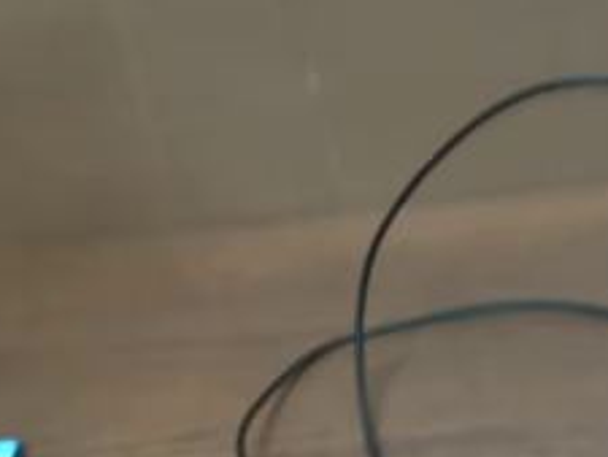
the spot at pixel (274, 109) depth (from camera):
679 mm.
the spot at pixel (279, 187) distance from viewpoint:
712 mm.
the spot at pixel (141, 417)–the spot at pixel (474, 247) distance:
254 mm.
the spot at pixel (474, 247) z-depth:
617 mm.
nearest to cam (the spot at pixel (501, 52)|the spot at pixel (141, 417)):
The spot at pixel (141, 417).
